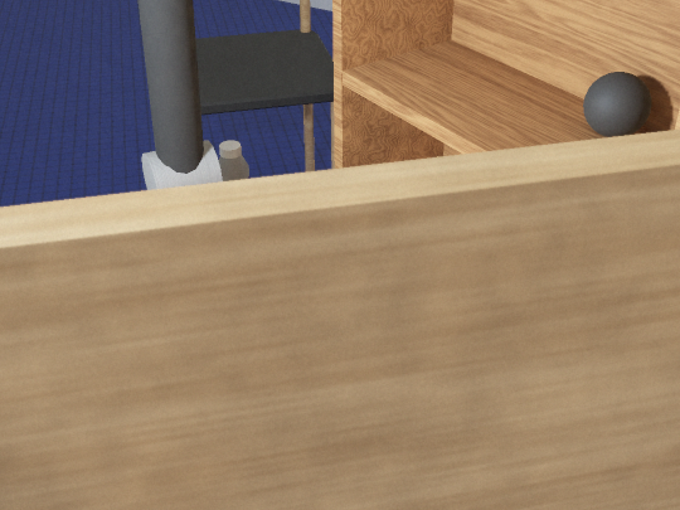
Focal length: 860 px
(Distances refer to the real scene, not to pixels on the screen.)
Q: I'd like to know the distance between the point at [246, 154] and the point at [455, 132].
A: Approx. 73.7 inches
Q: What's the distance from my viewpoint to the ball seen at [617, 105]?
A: Approx. 33.5 inches
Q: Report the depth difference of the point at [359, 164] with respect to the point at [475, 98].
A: Approx. 6.3 inches
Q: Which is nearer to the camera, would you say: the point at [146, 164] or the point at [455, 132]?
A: The point at [455, 132]
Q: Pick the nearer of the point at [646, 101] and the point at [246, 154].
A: The point at [646, 101]
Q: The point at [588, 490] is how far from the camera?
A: Approx. 12.6 inches
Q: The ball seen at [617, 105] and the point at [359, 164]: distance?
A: Approx. 15.0 inches
